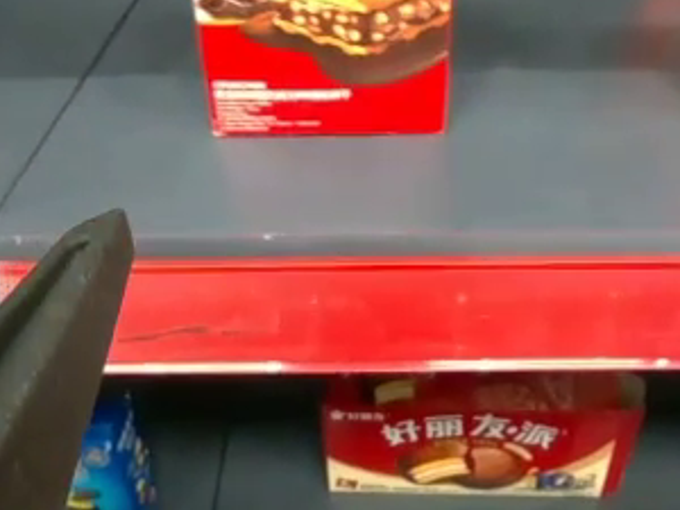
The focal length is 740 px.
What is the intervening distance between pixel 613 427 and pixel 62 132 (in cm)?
46.6

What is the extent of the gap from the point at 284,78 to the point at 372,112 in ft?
0.125

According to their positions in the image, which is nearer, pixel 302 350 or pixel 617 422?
pixel 302 350

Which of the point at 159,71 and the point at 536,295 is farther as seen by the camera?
the point at 159,71

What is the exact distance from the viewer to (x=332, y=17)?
281 mm

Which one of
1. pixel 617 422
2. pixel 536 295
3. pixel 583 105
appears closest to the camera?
pixel 536 295

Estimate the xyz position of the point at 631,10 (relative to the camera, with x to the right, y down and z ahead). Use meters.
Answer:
(0.164, -0.138, 0.413)

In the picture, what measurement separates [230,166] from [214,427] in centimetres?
45.7

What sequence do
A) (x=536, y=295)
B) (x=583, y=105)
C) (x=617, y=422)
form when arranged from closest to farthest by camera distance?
(x=536, y=295) → (x=583, y=105) → (x=617, y=422)

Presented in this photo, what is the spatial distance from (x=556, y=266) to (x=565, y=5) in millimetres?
237

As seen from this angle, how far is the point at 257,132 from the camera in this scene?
0.311 m

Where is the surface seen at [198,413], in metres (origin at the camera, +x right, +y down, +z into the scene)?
(-0.133, 0.150, 0.712)

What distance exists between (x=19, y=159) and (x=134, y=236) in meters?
0.081

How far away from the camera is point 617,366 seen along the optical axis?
0.254 m

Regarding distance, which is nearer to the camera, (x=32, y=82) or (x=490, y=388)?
(x=32, y=82)

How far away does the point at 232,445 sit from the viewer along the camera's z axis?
0.686m

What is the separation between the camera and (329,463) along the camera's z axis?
628 millimetres

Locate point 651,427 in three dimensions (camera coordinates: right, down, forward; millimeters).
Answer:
(292, 161, 686)

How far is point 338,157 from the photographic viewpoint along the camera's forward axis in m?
0.297

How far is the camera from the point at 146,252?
0.261 m

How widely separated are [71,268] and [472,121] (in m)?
0.240

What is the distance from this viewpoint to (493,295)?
249 millimetres

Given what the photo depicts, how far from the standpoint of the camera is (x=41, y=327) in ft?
0.310
